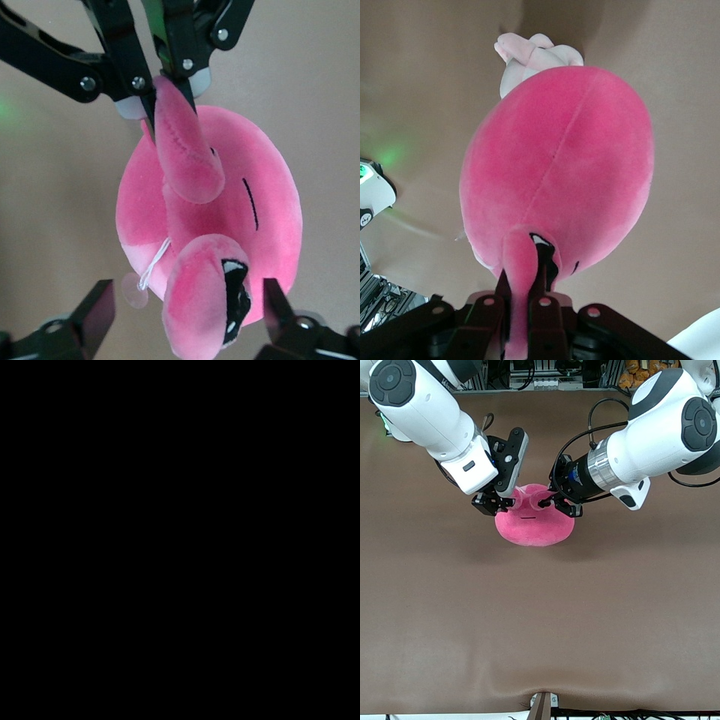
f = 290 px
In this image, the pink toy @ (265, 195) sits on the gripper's right.
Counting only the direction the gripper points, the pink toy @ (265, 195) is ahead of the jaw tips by 3.1 centimeters.
